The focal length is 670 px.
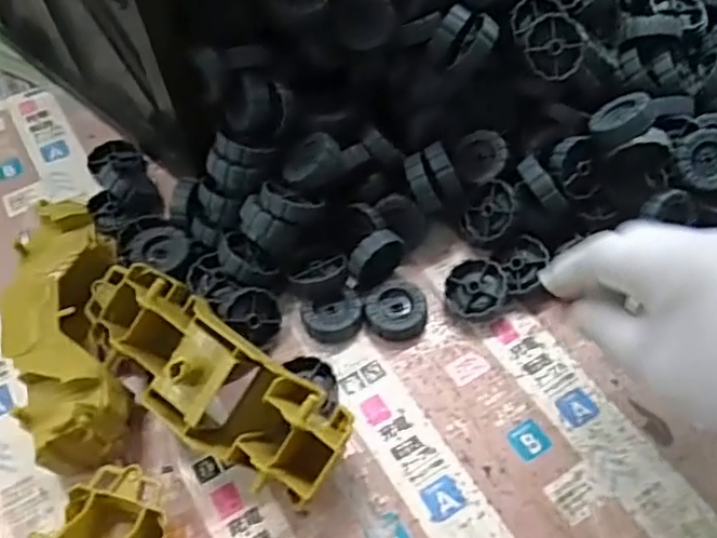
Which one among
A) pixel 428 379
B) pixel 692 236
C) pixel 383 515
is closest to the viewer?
pixel 692 236

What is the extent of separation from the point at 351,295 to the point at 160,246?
0.425ft

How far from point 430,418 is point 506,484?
2.18 inches

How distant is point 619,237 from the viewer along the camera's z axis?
0.319 m

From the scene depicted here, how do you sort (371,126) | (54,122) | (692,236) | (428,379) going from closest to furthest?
1. (692,236)
2. (428,379)
3. (371,126)
4. (54,122)

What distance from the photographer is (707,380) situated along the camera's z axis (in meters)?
0.273

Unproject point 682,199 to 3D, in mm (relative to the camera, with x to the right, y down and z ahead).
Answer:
(205, -44, 420)

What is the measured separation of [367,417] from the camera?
391 mm

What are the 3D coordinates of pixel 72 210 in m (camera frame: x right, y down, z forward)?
(-0.177, -0.036, 0.418)

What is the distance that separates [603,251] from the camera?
31.5cm

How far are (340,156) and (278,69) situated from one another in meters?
0.066

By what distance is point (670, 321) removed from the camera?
0.282 metres

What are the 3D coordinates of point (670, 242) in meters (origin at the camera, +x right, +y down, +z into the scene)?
(0.138, -0.012, 0.296)

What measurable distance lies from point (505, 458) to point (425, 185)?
0.173 m

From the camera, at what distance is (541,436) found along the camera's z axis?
0.378m

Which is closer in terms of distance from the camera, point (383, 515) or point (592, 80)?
point (383, 515)

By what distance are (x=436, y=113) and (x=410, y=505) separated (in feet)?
0.809

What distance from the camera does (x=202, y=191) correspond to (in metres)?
0.440

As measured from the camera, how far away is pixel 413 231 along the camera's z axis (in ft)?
1.451

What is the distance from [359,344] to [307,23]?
0.201 m

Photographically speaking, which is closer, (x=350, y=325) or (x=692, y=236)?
(x=692, y=236)

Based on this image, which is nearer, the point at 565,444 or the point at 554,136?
the point at 565,444

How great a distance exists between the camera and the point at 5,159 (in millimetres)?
528
